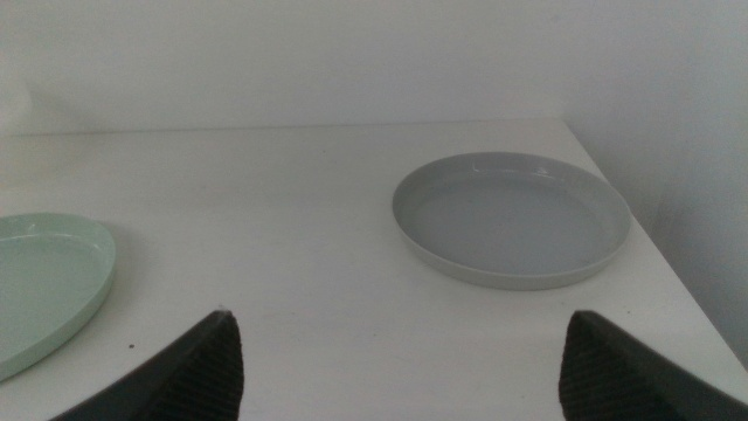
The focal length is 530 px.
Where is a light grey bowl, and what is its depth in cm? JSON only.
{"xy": [511, 216], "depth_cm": 43.8}
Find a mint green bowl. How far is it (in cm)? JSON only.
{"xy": [41, 287], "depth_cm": 37.7}
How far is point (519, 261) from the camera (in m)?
0.389
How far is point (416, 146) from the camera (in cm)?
57.0
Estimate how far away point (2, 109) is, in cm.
61.8
